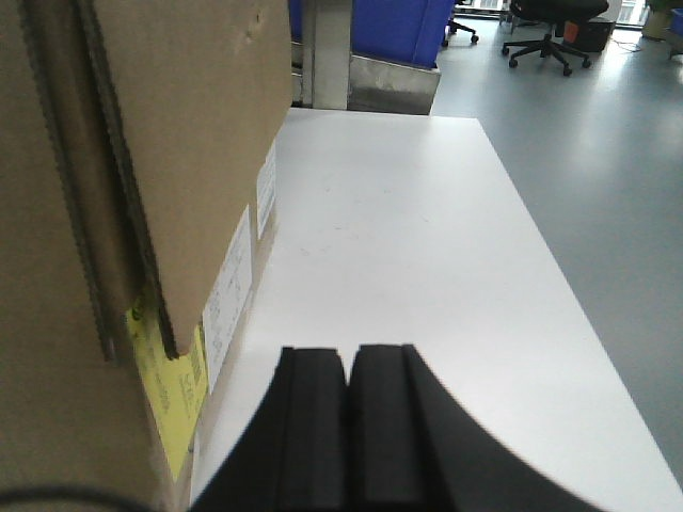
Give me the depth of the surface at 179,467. Approximately 8.3 inches
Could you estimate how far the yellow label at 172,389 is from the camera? Approximately 7.7 inches
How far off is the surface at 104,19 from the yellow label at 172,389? Approximately 5.2 inches
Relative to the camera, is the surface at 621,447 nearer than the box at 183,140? No
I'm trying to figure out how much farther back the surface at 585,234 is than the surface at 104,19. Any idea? Approximately 69.4 inches
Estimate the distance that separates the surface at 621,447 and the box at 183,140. Approximately 11.1 inches
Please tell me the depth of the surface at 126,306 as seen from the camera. Approximately 5.9 inches
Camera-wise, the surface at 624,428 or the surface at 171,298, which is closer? The surface at 171,298
